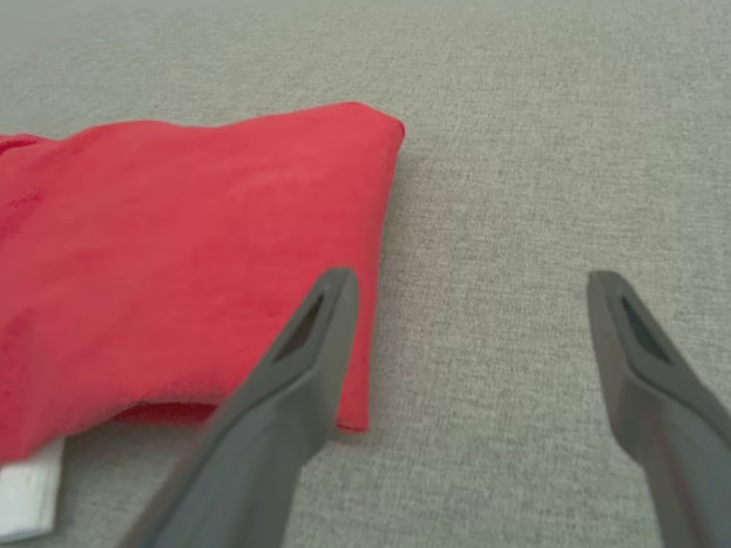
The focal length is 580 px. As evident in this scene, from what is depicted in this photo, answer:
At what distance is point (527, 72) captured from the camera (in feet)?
0.886

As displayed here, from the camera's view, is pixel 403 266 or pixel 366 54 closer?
pixel 403 266

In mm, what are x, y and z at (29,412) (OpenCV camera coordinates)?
(-87, 36, 165)

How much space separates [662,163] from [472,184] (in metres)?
0.073

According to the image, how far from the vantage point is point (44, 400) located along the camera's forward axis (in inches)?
6.38

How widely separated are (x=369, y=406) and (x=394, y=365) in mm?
14

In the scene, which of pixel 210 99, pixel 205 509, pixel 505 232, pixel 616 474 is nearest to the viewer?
pixel 205 509

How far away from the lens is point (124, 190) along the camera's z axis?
200mm

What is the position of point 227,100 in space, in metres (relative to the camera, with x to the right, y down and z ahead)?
(-0.072, -0.091, 0.311)

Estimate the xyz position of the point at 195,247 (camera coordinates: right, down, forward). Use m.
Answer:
(-0.049, -0.008, 0.178)

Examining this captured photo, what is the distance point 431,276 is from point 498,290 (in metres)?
0.023

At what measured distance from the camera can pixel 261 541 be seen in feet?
0.232

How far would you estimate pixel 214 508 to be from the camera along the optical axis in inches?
2.67

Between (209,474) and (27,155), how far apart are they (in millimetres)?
200

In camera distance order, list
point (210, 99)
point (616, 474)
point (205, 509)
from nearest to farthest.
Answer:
point (205, 509) < point (616, 474) < point (210, 99)

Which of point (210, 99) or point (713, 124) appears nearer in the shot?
point (713, 124)

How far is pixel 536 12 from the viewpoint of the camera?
0.325 meters

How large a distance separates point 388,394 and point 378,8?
29.1cm

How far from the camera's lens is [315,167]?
0.190m

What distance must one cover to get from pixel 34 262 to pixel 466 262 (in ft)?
0.435

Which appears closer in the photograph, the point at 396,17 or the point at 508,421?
the point at 508,421

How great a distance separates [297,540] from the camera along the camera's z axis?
0.150 meters

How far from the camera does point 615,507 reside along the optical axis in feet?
0.438
